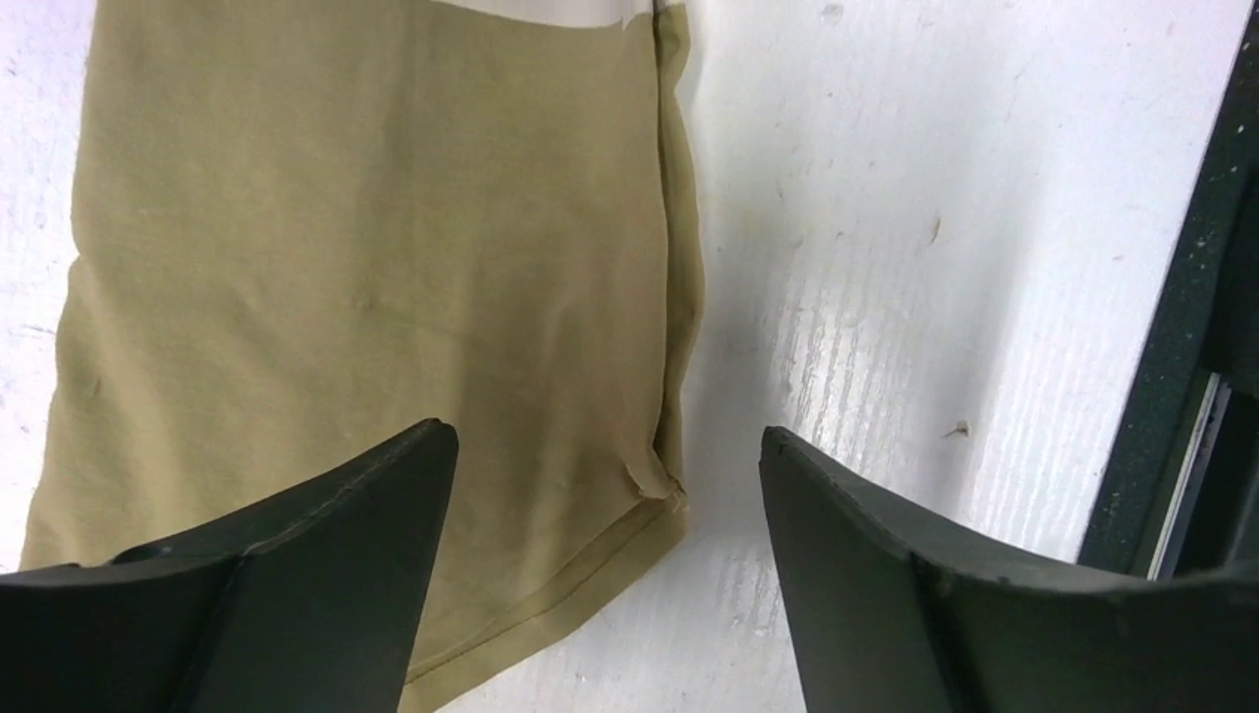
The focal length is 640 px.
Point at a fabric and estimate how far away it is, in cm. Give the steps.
Location: (386, 233)
Endpoints: (61, 322), (683, 368)
Apparent size = sqrt((683 - 61)**2 + (368 - 322)**2) = 624 px
True size ~ 15.8 cm
Distance = focal length * true size / apparent size = 640 * 15.8 / 624 = 16.2 cm
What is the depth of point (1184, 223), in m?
0.152
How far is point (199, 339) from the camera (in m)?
0.161
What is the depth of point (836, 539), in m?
0.094
